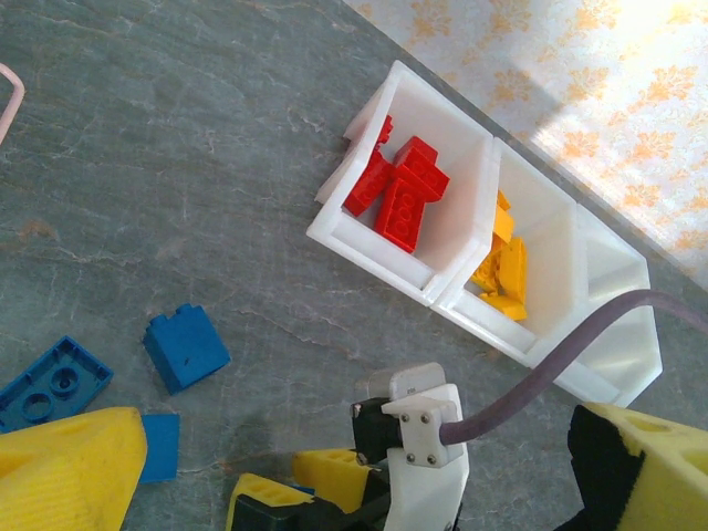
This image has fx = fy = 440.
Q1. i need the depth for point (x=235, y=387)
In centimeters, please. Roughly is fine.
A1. 28 cm from the camera.

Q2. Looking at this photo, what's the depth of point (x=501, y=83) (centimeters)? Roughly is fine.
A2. Approximately 59 cm.

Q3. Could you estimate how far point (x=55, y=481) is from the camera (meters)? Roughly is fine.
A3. It's 0.07 m away.

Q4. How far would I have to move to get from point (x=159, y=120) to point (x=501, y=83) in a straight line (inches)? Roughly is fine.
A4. About 18 in apart.

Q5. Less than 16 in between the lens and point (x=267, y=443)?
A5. yes

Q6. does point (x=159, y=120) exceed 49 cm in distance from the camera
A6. no

